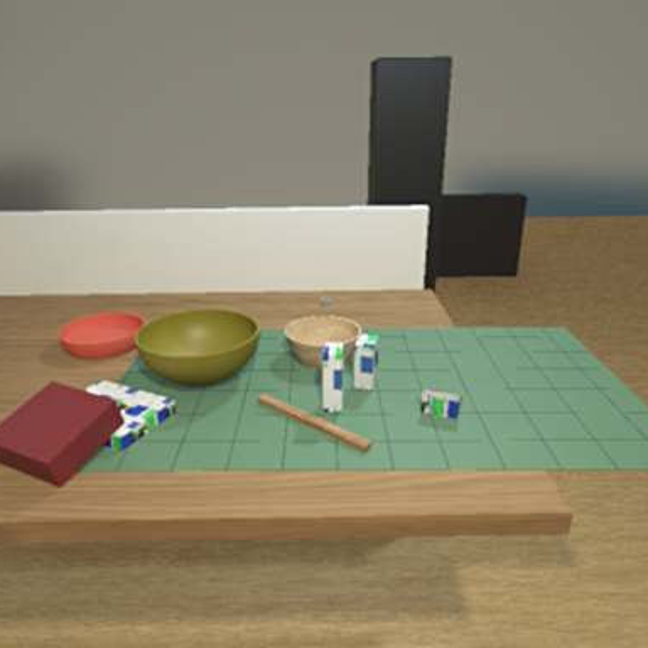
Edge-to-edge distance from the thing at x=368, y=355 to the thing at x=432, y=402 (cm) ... 6.9 cm
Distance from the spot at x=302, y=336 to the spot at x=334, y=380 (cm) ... 19.1 cm
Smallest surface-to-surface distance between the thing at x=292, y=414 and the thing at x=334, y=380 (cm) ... 2.5 cm
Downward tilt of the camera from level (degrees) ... 22 degrees
